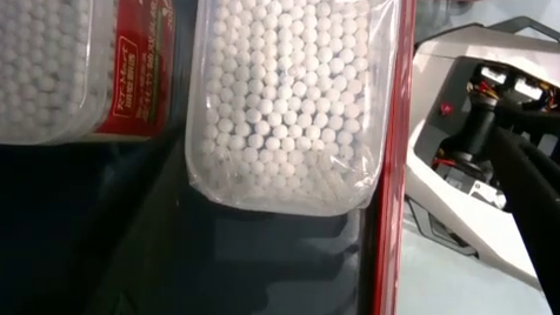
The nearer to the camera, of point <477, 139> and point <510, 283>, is point <477, 139>.
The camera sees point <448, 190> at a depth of 36.8 in.
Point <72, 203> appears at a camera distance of 8.1 in.
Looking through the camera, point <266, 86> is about 4.5 in away.
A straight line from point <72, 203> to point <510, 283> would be 51.0 in long.
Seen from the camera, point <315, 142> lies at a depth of 4.6 in.
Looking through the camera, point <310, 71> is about 4.5 in away.
